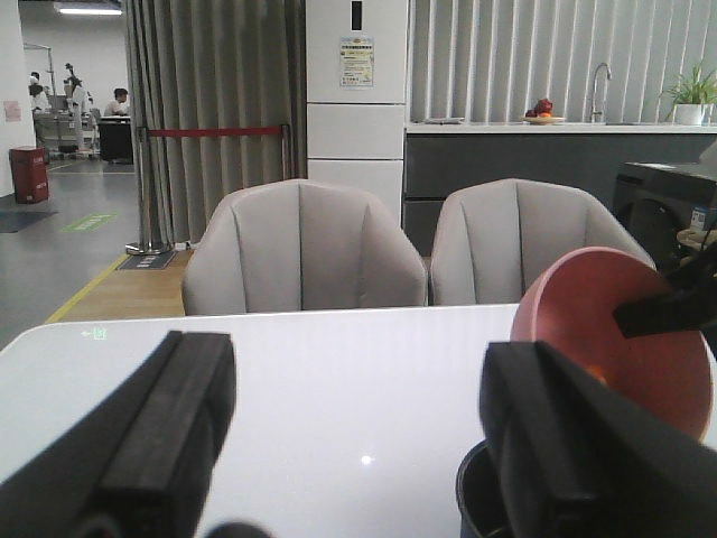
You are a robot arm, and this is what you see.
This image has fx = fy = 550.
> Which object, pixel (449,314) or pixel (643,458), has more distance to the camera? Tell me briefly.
For pixel (449,314) versus pixel (643,458), the deeper object is pixel (449,314).
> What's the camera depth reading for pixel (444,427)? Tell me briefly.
Seen from the camera, pixel (444,427) lies at a depth of 23.3 inches.
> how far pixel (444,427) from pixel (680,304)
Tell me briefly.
The real-world distance between pixel (444,427) and pixel (680,304) is approximately 12.3 inches.
